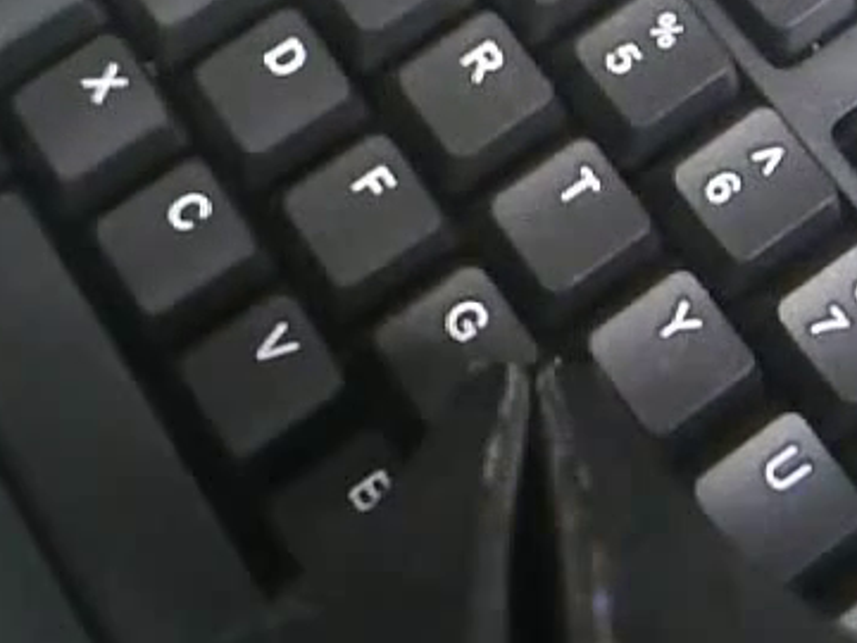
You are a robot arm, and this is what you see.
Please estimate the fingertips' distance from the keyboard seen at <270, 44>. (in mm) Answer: About 61 mm straight-line.
